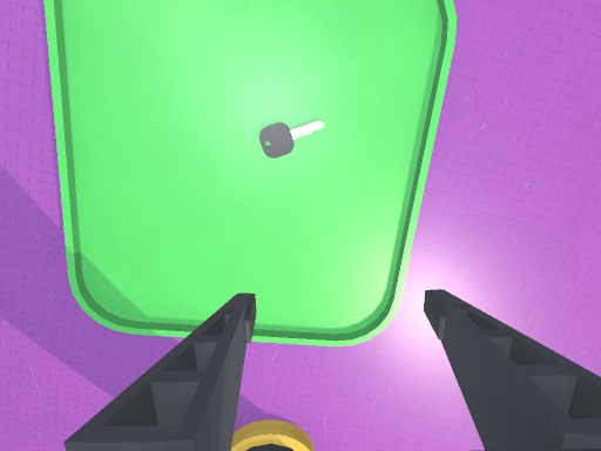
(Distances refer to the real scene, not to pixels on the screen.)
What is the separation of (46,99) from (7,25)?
0.05m

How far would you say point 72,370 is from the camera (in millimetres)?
357

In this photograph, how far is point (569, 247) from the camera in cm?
34.1

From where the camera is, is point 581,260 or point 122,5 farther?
point 581,260

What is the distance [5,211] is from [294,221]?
0.720 feet

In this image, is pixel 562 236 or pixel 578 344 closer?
pixel 562 236

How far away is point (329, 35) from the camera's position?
27.6cm

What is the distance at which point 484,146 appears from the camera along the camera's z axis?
30.9 cm

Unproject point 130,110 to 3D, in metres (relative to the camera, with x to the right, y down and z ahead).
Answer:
(-0.119, -0.081, 0.286)

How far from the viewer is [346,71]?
284 millimetres

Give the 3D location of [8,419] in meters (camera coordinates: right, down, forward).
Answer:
(-0.267, 0.178, 0.371)

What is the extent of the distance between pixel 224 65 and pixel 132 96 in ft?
0.23

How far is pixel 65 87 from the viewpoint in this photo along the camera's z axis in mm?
275

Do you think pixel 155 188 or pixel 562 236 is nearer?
pixel 155 188

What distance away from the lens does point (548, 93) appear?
0.30 metres

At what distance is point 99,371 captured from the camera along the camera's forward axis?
0.36 meters

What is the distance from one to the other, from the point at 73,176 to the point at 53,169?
1.7cm
